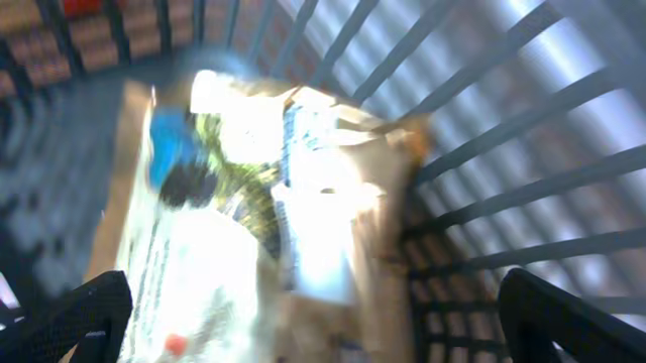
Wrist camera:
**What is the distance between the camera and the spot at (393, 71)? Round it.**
The camera is 22 cm from the spot at (393, 71).

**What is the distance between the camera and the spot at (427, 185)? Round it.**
The camera is 24 cm from the spot at (427, 185).

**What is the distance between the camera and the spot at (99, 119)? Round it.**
The camera is 26 cm from the spot at (99, 119).

